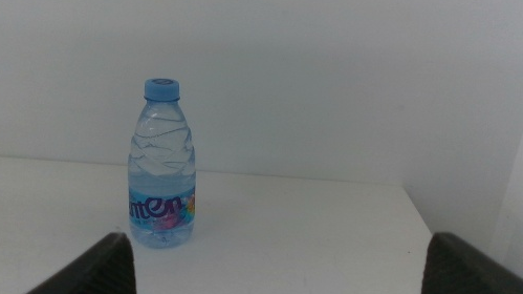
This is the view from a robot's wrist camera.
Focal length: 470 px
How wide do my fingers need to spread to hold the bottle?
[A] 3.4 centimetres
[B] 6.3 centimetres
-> B
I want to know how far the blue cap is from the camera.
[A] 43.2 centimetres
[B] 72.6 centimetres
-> A
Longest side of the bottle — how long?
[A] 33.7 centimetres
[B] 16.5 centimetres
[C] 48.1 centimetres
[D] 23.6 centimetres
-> B
